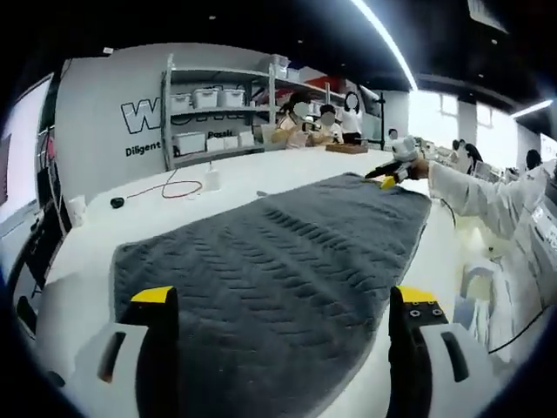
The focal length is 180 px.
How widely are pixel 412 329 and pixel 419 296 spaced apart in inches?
1.12

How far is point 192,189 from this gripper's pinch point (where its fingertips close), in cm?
42.5

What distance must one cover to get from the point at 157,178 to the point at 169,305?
1.956 feet

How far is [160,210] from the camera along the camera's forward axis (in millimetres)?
309

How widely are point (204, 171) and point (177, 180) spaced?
18.9 centimetres

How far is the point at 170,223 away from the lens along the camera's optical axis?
10.75 inches

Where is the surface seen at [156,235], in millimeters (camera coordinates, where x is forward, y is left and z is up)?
(231, 192, -40)

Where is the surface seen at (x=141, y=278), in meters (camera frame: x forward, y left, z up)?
(0.149, 0.156, -0.076)

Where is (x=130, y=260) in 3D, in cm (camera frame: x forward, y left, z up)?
(16.5, 19.1, -6.4)

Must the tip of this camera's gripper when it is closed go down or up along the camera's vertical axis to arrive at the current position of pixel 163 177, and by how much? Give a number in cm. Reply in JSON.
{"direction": "up", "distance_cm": 16.1}

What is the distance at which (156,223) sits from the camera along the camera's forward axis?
26.2cm

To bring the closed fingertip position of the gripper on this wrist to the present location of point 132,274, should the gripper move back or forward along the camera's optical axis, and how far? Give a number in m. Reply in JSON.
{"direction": "forward", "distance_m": 0.023}

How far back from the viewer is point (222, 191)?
1.550ft

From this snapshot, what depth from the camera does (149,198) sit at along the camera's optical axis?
35.2cm

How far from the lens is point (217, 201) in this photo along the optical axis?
1.318ft

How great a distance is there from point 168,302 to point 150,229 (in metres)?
0.22

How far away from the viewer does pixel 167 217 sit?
0.953 feet

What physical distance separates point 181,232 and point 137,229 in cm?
8.3

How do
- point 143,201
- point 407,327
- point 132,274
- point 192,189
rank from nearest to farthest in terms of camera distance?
point 407,327
point 132,274
point 143,201
point 192,189

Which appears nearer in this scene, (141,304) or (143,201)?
(141,304)

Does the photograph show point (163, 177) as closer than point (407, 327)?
No

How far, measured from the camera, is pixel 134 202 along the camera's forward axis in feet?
1.04

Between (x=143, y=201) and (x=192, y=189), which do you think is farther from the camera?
(x=192, y=189)

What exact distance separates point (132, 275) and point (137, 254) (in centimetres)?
4.1

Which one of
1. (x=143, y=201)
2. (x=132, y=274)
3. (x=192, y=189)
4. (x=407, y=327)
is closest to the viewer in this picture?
(x=407, y=327)

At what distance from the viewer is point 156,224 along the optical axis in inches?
10.16

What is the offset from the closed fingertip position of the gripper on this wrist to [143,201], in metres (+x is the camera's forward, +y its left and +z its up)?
(0.207, 0.314, 0.068)
